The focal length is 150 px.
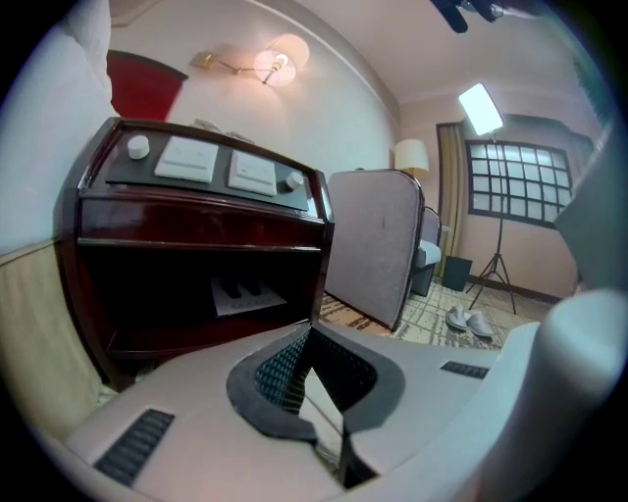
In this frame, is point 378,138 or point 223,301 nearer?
point 223,301

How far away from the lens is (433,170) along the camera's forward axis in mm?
1570

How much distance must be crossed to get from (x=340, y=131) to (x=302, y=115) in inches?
14.91

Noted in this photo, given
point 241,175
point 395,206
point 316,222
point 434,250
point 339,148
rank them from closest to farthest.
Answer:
point 241,175 < point 316,222 < point 395,206 < point 434,250 < point 339,148

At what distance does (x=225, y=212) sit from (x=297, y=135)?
2.865 feet

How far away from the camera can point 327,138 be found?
3.095ft

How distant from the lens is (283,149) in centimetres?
75.6

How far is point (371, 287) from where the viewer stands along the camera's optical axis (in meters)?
0.599

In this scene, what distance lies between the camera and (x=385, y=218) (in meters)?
0.555

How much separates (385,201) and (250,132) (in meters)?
0.736

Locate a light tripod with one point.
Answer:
[498,264]

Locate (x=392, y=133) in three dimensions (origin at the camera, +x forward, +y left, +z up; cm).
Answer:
(162.9, -115.2, 161.0)

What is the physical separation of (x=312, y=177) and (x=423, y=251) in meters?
0.483

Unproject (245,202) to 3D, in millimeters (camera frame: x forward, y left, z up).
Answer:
(232, 108, 76)

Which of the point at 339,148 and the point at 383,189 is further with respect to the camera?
the point at 339,148

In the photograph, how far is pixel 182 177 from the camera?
0.167m

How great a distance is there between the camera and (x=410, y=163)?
4.566 feet

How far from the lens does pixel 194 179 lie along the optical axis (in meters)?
0.179
